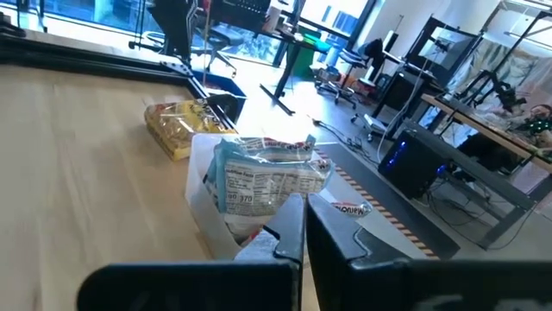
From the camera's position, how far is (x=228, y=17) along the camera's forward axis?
2127mm

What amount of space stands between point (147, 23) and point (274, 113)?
169.5 cm

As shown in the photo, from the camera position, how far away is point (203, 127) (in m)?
0.451

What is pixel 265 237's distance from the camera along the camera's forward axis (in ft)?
0.225

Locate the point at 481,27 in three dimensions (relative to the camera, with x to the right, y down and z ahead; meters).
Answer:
(2.779, -1.789, 3.846)

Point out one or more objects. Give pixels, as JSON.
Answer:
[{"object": "clear tub", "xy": [204, 207]}]

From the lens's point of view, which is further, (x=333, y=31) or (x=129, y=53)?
(x=333, y=31)

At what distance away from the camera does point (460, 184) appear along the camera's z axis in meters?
2.802

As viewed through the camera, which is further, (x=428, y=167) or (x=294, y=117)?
(x=294, y=117)

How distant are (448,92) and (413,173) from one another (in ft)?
3.716

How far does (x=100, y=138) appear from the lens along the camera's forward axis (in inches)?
15.27

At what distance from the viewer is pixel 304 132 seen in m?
2.947

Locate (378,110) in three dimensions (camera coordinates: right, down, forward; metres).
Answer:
(1.337, -0.636, 3.866)

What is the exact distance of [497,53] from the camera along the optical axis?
3314mm

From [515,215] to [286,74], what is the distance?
8.659 feet

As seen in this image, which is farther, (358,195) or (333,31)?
(333,31)

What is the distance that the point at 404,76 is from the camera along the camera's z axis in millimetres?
3385

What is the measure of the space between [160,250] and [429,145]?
2.697 meters
